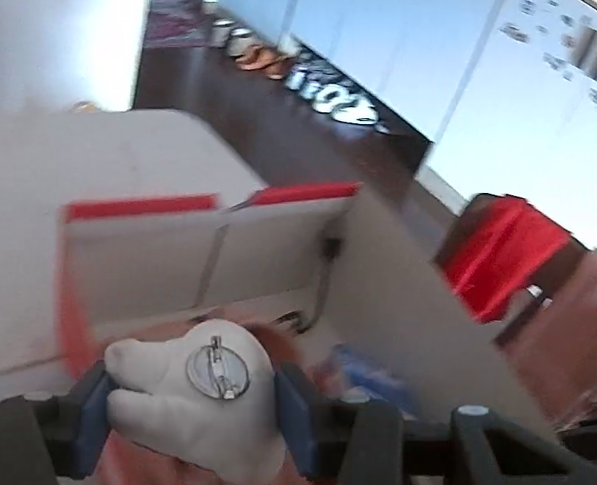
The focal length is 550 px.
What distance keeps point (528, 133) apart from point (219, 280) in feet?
5.57

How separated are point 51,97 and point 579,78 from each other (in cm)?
160.1

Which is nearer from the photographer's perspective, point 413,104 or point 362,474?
point 362,474

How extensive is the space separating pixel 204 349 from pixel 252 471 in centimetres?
3.3

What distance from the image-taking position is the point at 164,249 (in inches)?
13.35

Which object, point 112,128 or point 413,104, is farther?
point 413,104

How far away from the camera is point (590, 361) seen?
579 mm

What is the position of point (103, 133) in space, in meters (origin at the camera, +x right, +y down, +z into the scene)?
(-0.194, -0.112, 0.521)

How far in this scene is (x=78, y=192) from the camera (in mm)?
447

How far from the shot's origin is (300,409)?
0.11 m

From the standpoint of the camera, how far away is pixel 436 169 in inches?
84.03

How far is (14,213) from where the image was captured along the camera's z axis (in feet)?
1.32

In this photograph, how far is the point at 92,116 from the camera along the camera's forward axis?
1.764ft

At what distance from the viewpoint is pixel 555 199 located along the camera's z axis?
176.6 centimetres

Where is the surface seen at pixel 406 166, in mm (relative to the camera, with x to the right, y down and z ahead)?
(460, -318, 2272)

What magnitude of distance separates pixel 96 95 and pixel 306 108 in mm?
1244

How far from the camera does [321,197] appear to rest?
37.1cm

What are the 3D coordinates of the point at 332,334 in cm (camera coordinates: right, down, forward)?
(2.6, 6.9, 41.2)

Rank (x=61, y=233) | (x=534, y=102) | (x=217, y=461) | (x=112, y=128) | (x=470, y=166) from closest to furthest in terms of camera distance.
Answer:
(x=217, y=461) → (x=61, y=233) → (x=112, y=128) → (x=534, y=102) → (x=470, y=166)

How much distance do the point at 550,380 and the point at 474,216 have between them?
226 mm

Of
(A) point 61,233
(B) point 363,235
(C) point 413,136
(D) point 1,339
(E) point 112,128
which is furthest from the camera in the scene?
(C) point 413,136

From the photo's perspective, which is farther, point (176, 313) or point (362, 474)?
point (176, 313)

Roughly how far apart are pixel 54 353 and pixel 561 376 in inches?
22.25
